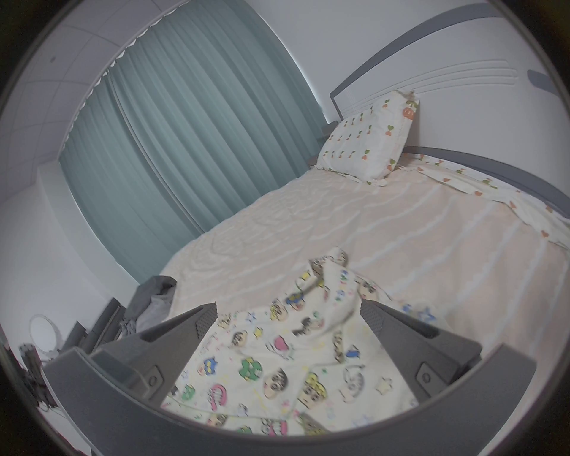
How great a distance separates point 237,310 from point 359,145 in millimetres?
729

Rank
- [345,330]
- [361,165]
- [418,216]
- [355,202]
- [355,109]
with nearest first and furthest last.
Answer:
[345,330], [418,216], [355,202], [361,165], [355,109]

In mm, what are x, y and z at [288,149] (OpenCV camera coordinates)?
(39, -748, 1371)

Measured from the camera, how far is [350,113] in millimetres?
797

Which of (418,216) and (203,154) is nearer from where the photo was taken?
(418,216)

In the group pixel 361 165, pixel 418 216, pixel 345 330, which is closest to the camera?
pixel 345 330

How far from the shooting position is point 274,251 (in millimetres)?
480

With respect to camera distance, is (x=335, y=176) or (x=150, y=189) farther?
(x=150, y=189)

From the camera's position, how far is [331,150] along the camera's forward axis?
0.81 m

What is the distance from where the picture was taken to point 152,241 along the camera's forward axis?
1.61m

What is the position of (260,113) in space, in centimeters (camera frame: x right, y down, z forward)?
(-21.6, -103.2, 118.3)

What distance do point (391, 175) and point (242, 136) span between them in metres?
1.28

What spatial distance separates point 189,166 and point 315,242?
1.49 metres

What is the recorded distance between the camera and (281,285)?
1.121 ft

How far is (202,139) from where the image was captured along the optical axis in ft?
3.96

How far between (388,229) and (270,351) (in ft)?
1.09

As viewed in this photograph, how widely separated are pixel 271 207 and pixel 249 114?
983 millimetres

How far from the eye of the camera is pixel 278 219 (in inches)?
25.99

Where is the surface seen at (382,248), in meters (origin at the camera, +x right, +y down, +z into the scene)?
(0.193, 0.040, 0.270)

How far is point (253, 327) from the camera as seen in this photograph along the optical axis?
0.28 m

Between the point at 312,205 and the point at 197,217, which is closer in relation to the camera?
the point at 312,205

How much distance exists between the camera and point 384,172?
1.511 ft

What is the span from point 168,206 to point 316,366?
6.062 ft
